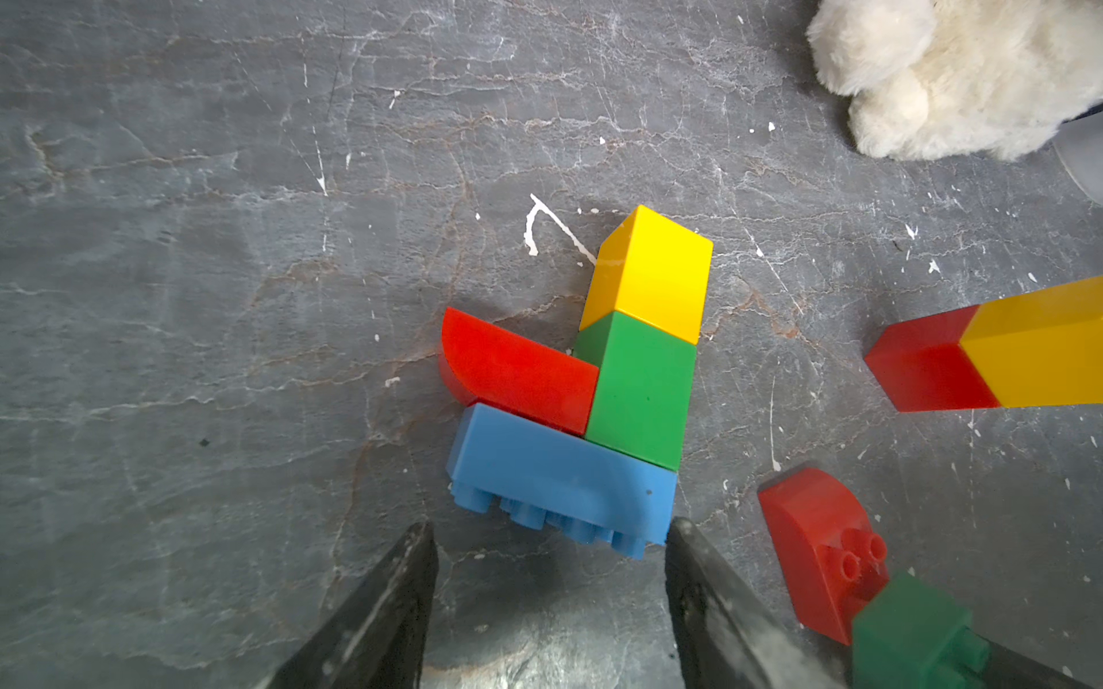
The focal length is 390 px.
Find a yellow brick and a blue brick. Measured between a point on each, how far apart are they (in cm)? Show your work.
Yellow brick: pixel (649, 283), depth ≈ 12.8 cm
Blue brick: pixel (565, 482), depth ≈ 10.5 cm
Offset across the image ≈ 6.1 cm
Depth offset = 12.8 − 10.5 = 2.3 cm
Straight-line distance = √(offset across the image² + depth offset²) = √(6.1² + 2.3²) = 6.5 cm
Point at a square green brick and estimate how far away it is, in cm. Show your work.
Position in the image: (645, 360)
Opposite edges: (619, 450), (640, 322)
Size in pixels = √((640 − 619)² + (450 − 322)²) = 130 px
Physical size ≈ 3.8 cm
Depth = focal length × physical size / size in pixels = 390 × 3.8 / 130 = 11.4 cm
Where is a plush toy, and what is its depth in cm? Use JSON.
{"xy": [963, 75], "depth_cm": 20.3}
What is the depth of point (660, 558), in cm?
14.1
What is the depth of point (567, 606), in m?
0.128
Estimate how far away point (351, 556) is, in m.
0.112
